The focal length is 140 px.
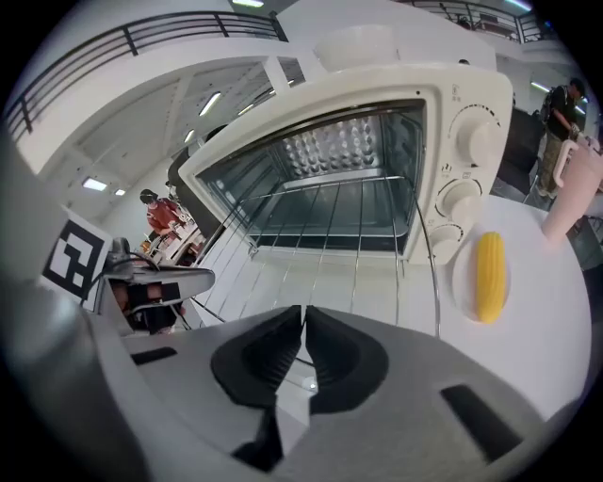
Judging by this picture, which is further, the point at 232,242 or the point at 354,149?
the point at 232,242

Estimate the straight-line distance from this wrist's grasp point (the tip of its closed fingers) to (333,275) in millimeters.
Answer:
159

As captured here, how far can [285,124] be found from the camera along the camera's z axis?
10.8 cm

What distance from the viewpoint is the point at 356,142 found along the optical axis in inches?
11.68

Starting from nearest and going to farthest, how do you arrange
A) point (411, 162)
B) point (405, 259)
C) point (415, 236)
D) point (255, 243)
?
point (411, 162)
point (415, 236)
point (405, 259)
point (255, 243)

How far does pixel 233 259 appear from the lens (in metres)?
0.396

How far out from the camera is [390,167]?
0.878 feet

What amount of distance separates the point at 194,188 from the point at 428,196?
344 millimetres

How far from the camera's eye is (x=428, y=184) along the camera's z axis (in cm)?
10.4

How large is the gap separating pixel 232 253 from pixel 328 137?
1.404 feet

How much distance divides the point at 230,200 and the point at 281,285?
0.674 feet

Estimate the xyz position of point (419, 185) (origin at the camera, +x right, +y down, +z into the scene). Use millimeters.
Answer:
(118, -51, 114)

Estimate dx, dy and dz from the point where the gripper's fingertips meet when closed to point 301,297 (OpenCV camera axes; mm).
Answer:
(4, 59, 141)

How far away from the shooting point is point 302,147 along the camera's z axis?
0.349m

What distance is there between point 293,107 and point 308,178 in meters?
0.339

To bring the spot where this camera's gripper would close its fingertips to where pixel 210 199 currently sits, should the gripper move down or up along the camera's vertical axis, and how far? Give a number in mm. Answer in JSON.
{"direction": "up", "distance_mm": 125}

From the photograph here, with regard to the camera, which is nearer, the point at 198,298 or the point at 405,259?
the point at 405,259

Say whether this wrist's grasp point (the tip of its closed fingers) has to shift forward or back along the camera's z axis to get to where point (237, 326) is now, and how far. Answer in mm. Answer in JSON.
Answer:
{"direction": "back", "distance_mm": 37}

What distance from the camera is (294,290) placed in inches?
10.32

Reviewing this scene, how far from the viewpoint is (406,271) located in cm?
20.4

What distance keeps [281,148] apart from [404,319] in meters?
0.480

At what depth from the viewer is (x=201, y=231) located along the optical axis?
103.3 cm

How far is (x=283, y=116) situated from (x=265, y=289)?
0.293 meters

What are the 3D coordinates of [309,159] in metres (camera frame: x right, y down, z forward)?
(0.019, -0.220, 0.374)

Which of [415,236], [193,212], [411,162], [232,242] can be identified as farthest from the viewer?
[193,212]

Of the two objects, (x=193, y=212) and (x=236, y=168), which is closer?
(x=236, y=168)

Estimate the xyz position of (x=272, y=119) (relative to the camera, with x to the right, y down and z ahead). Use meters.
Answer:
(-0.026, -0.102, 0.101)
